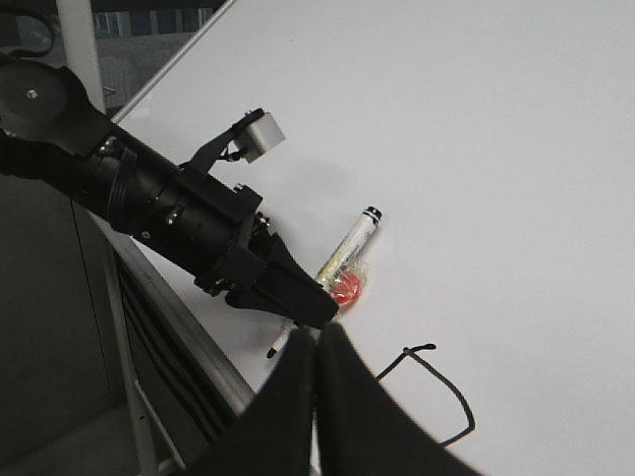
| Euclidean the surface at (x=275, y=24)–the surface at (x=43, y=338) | 35.1 inches |
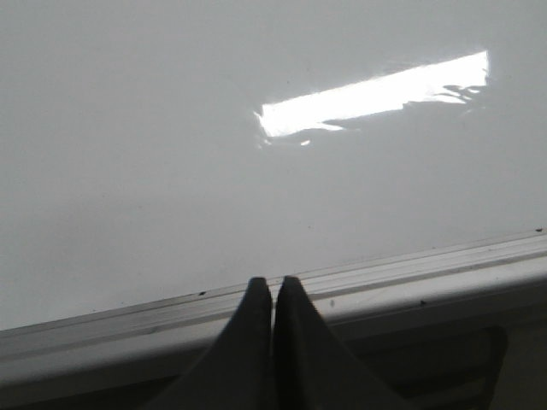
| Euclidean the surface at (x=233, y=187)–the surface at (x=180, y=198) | 0.8 inches |
